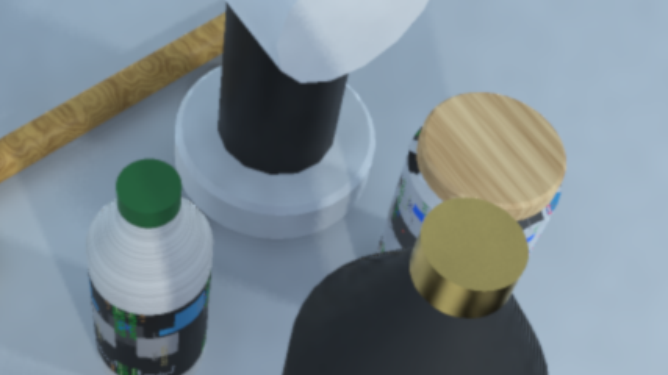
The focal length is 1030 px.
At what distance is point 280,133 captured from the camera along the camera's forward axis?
0.596 metres

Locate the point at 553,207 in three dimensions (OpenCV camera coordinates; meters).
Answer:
(0.108, 0.009, 0.522)

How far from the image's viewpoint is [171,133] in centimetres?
68.1

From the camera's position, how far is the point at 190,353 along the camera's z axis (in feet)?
1.827

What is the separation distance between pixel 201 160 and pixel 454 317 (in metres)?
0.358

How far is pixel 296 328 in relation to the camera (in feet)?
1.153

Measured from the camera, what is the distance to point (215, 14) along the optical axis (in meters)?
0.747

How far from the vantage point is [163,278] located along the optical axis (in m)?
0.483

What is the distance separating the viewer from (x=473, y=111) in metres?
0.526

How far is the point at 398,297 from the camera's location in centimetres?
30.8

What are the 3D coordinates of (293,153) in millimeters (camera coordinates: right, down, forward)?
(-25, -20, 615)

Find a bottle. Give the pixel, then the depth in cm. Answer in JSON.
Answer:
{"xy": [149, 280], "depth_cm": 48.1}
